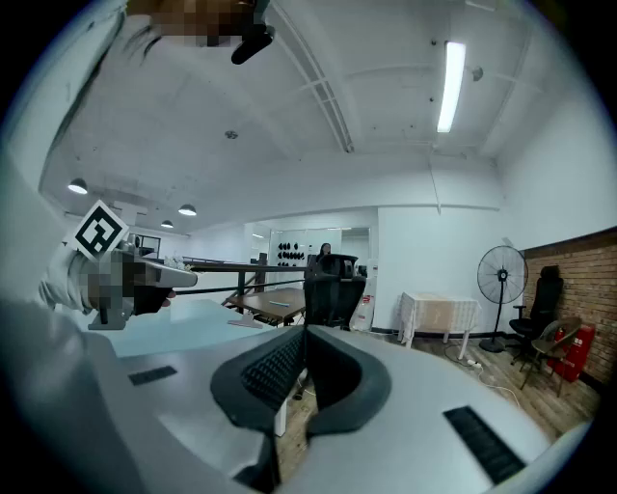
Is the spot at column 344, row 303 further back in the scene than the spot at column 403, row 286? True or false?
Answer: False
How far does the spot at column 418, row 222 lie from the point of view of this shot, in m?
Answer: Approx. 1.96 m
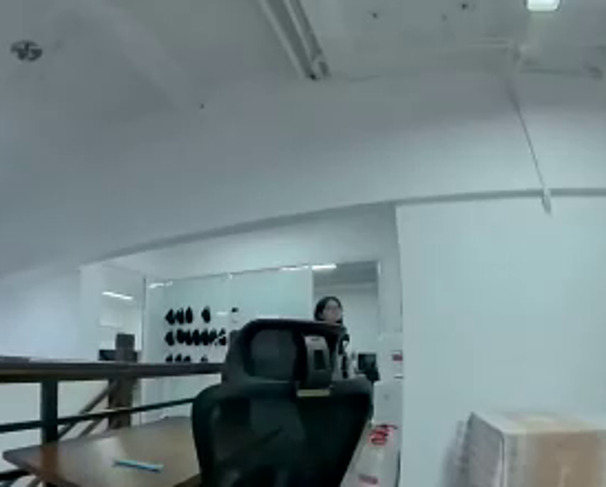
Is the spot at column 458, row 335 further back in the scene than the spot at column 56, row 58? True or false?
Answer: False
How far does the spot at column 281, row 268 lie from the point of view of this shot, in m?
Answer: Approx. 4.77 m
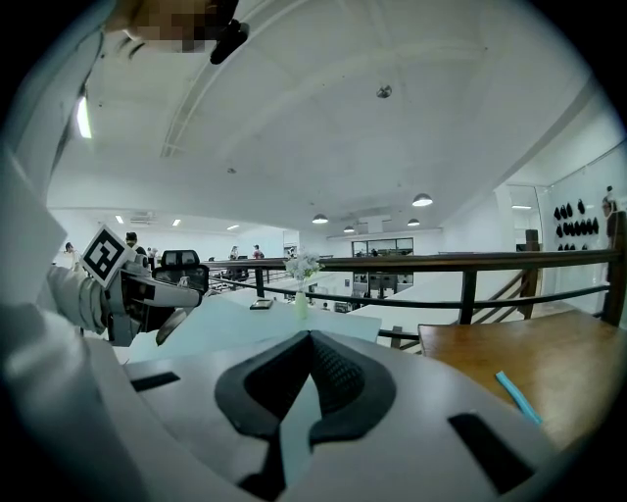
Is the spot at column 429, row 176 further back in the scene than the spot at column 423, row 138? True or false?
Answer: True
How far does the spot at column 318, row 324 lie from the point of view of this shot, in m?
Answer: Approx. 0.61 m
